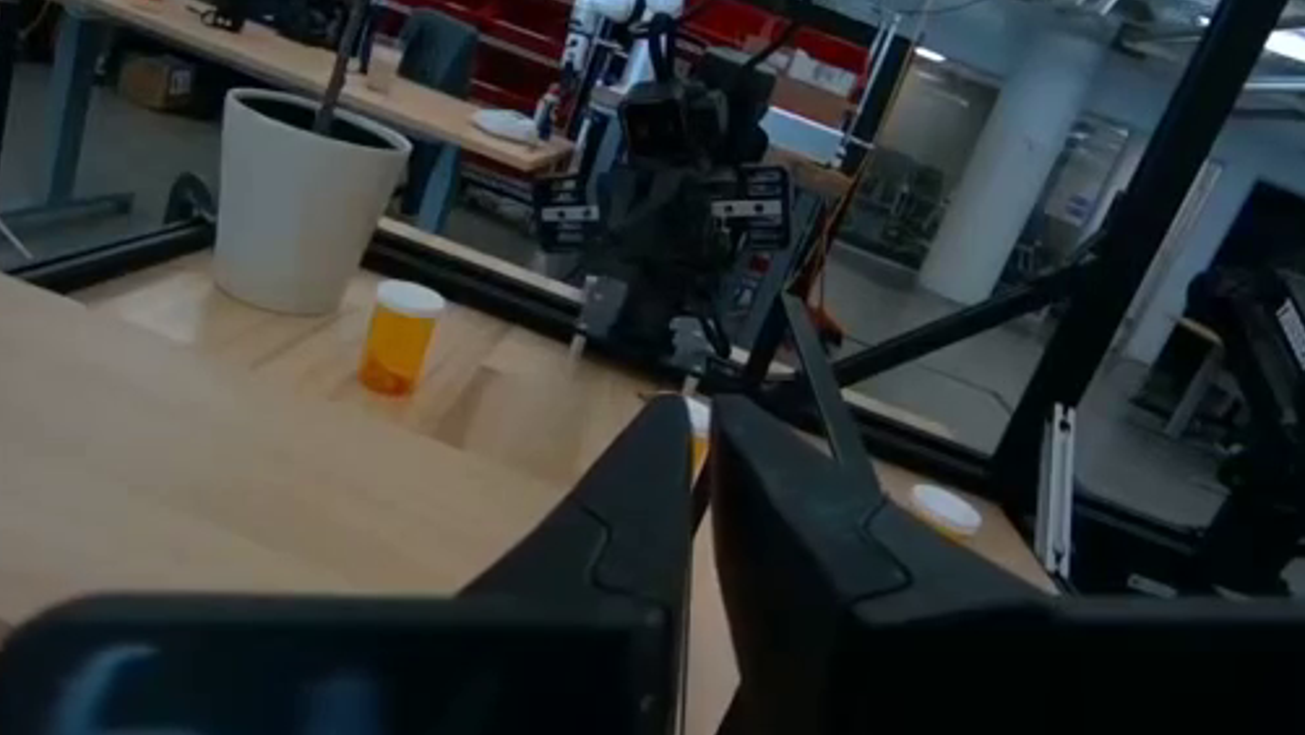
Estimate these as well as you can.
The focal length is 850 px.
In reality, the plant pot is eleven centimetres wide.
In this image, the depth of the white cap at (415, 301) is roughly fifty-six centimetres.
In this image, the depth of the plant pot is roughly fifty-eight centimetres.
